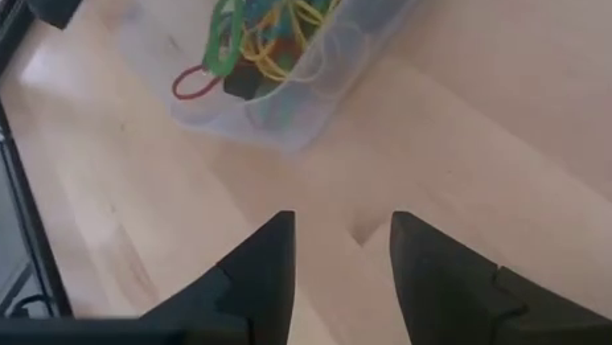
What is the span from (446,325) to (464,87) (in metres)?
0.173

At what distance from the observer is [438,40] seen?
238 millimetres

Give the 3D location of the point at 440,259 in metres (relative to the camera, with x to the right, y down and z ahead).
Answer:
(0.025, 0.016, 0.079)

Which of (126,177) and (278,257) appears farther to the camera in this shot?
(126,177)

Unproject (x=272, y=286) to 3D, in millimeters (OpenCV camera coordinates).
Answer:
(-6, 19, 72)

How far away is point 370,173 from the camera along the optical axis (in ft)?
0.795

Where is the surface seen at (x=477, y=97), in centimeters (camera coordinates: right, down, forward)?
(8.8, -3.9, 21.9)

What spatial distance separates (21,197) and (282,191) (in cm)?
34.6

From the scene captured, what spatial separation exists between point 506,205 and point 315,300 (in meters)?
0.114

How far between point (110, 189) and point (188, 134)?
0.101 metres

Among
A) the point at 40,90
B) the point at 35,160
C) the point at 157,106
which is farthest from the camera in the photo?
the point at 40,90

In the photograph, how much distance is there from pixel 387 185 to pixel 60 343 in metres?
0.210

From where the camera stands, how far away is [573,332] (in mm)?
46

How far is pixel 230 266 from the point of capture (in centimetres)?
7.4

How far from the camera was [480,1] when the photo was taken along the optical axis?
0.754 ft

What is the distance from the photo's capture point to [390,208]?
231 mm

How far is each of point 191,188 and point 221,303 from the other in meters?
0.271

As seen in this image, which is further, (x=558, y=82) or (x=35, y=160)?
(x=35, y=160)

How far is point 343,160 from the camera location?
0.836 feet

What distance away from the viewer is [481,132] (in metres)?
0.214

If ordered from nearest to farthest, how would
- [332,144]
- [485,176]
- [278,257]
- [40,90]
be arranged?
[278,257] < [485,176] < [332,144] < [40,90]

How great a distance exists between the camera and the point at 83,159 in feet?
1.365
